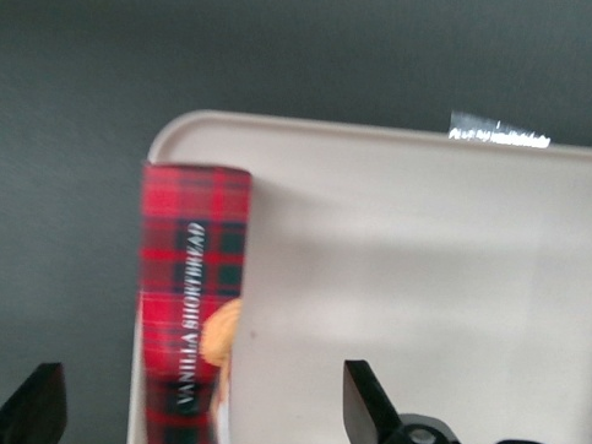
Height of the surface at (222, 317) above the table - 4 inches
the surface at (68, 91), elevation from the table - 0 inches
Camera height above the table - 11 inches
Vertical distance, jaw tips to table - 5 inches
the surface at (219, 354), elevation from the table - 4 inches
